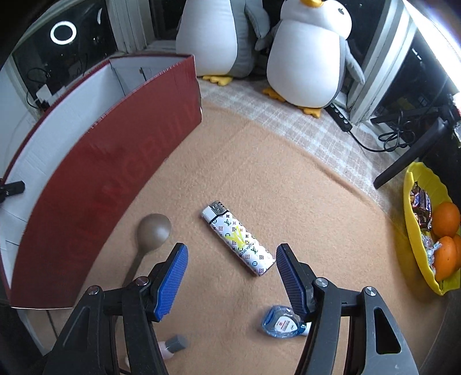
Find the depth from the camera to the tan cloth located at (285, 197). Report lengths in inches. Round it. 7
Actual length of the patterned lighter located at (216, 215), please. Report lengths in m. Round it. 0.08
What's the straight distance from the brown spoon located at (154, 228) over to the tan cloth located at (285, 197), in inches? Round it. 6
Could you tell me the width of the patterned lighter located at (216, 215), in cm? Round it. 2
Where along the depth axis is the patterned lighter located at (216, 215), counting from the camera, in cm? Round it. 17
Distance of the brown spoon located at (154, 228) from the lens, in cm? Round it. 16
